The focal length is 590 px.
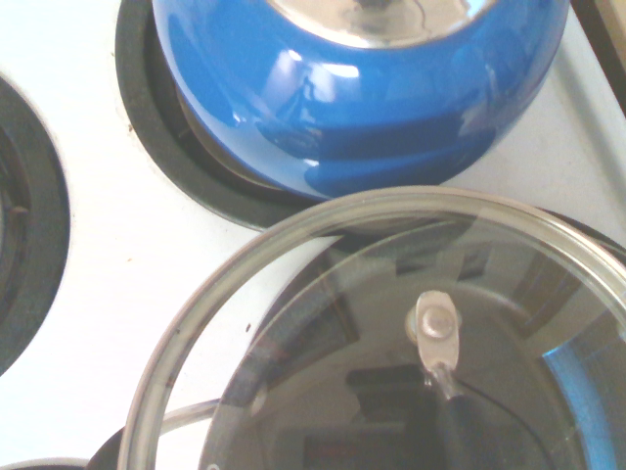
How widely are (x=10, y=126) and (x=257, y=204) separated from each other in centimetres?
12.2

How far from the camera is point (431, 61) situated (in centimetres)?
18.5

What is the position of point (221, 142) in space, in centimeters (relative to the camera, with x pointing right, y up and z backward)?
(-3.5, 3.3, -22.7)

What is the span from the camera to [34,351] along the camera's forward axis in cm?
27.9

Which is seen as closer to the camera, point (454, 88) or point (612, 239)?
point (454, 88)

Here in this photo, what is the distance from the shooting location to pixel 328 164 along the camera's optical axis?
0.213 meters

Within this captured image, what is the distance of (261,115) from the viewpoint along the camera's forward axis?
0.665ft

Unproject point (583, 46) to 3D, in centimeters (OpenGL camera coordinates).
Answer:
(13.9, 9.5, -31.0)

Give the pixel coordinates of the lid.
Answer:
(324, 322)

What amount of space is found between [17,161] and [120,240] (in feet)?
0.198

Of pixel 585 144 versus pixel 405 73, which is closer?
pixel 405 73

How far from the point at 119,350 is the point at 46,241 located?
61 mm

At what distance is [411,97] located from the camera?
193 mm

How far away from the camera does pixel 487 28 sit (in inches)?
7.35

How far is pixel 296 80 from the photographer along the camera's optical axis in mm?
189

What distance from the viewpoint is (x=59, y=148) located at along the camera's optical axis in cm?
28.8

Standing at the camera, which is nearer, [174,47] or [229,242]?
[174,47]

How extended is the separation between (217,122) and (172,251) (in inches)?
3.68
